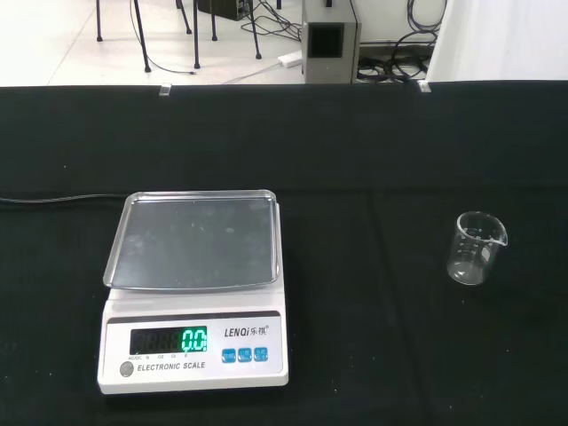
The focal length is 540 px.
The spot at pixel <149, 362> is 1.2 inches above the table.
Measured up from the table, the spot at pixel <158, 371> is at 1.0 inches.
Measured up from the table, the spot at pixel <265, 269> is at 2.8 inches.
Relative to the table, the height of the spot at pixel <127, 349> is 1.4 inches.
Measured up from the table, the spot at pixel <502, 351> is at 0.0 inches.
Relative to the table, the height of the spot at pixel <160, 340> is 1.6 inches.
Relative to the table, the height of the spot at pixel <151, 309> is 2.1 inches.
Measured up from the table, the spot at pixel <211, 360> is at 1.2 inches.
